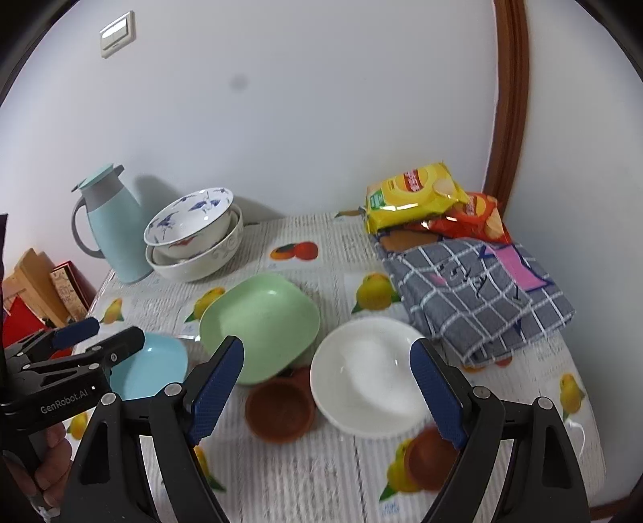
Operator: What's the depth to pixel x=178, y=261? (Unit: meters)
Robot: About 0.359 meters from the camera.
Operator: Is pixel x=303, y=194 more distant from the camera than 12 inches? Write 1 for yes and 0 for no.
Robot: 1
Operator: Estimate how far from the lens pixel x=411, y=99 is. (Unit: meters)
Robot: Around 0.373 meters.
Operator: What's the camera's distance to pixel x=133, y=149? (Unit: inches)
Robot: Depth: 13.7 inches.
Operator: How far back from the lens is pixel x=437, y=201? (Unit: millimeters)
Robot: About 358 millimeters.
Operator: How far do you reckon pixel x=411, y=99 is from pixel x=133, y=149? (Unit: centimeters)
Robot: About 57.4 centimeters.
